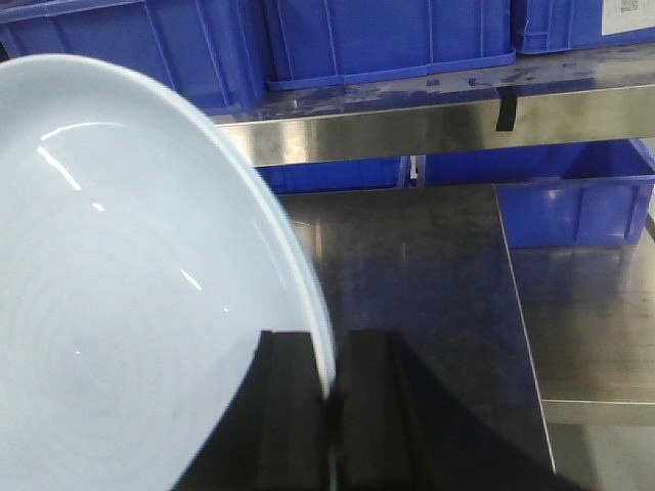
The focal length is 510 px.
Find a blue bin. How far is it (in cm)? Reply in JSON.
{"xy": [325, 41], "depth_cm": 72.3}
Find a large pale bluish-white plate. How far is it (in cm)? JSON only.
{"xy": [150, 256], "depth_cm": 15.2}
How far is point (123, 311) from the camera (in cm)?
15.5
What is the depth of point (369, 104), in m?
0.61
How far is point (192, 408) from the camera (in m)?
0.15
